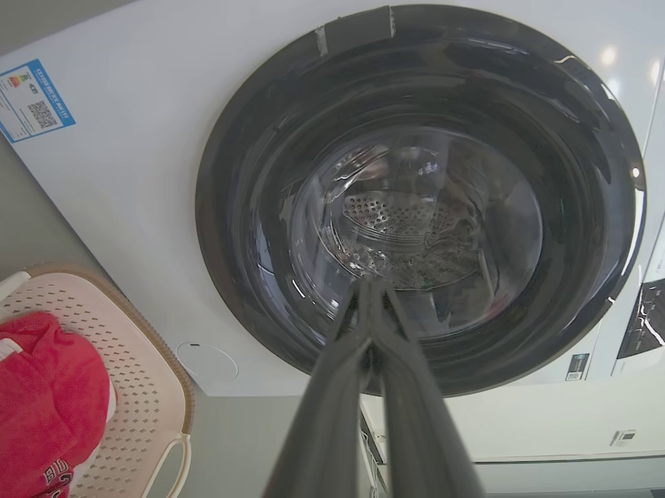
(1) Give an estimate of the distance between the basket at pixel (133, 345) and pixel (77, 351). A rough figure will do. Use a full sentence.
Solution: The 3D distance between the basket at pixel (133, 345) and pixel (77, 351) comes to 5 cm.
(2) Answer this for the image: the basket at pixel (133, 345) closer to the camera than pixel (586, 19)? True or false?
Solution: false
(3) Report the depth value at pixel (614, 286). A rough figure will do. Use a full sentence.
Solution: The camera sees pixel (614, 286) at a depth of 34 cm.
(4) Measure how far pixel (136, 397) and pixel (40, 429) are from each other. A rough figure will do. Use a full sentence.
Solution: The distance from pixel (136, 397) to pixel (40, 429) is 11 cm.
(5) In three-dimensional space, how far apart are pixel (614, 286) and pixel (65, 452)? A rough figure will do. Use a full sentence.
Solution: From pixel (614, 286) to pixel (65, 452) it is 61 cm.
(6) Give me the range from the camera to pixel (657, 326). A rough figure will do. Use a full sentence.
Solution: The camera is separated from pixel (657, 326) by 42 cm.
